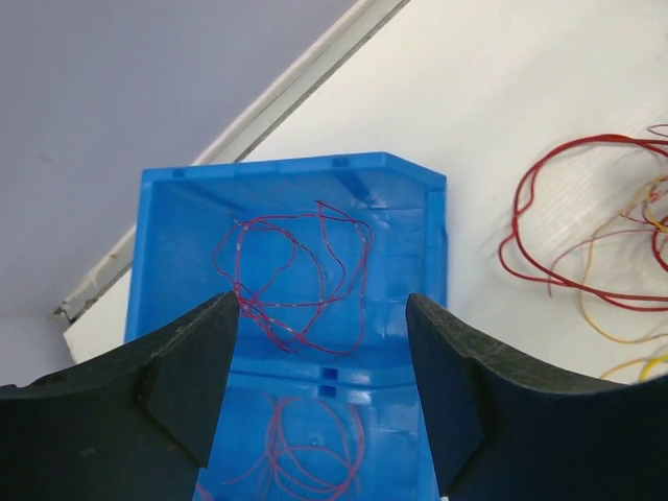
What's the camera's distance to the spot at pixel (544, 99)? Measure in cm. Around 34.7 cm
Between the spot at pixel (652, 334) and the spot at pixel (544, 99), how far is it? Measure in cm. Around 20.6 cm
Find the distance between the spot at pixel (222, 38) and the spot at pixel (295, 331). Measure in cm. Around 27.4 cm
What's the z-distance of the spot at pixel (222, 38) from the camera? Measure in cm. Around 36.2 cm
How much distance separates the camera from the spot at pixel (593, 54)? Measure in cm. Around 33.9 cm
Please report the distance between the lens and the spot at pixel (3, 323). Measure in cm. Around 46.1 cm
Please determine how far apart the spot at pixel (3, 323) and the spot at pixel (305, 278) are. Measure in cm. Around 36.1 cm
